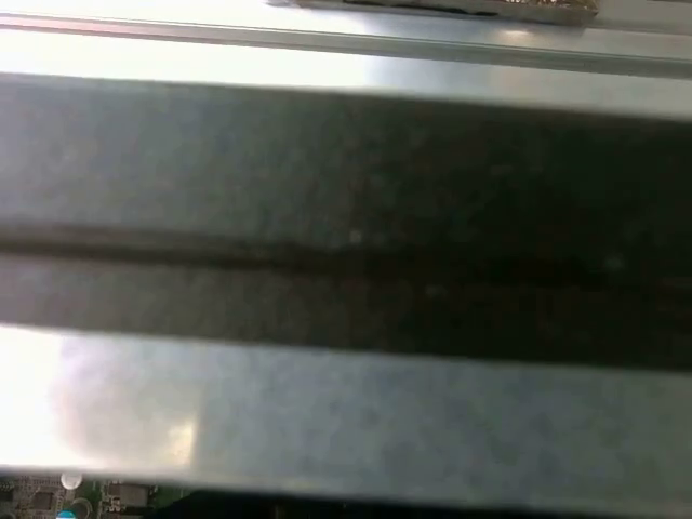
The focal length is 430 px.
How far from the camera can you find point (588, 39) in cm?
20.3

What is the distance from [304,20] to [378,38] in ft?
0.120

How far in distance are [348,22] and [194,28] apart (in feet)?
0.242

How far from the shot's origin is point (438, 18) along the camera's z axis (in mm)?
204

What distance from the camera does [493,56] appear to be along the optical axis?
204mm

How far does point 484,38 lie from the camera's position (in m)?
0.203

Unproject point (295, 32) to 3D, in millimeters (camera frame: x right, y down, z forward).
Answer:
(-23, -110, 203)

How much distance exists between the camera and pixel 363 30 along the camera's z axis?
203 mm

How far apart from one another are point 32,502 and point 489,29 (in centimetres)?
27.9

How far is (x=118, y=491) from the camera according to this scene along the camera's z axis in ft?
0.525

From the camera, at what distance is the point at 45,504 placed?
160 millimetres

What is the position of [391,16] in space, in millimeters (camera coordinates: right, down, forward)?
(23, -119, 204)

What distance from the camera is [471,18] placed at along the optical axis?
0.204 meters

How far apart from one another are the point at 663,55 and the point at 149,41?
245 mm

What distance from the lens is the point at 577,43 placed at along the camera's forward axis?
7.99 inches

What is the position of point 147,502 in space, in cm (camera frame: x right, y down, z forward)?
(-7.3, 8.9, 15.9)
